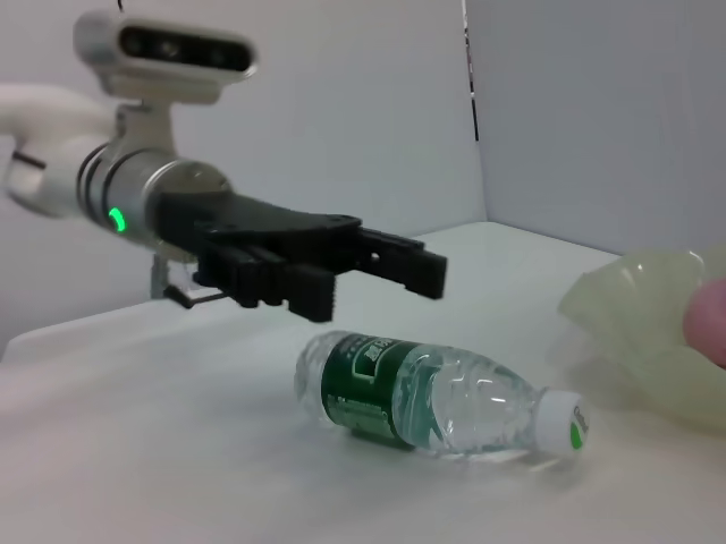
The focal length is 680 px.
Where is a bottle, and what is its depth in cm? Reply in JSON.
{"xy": [439, 399], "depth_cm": 37.0}
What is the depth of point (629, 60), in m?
0.623
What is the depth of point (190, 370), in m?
0.577
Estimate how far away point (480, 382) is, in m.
0.371
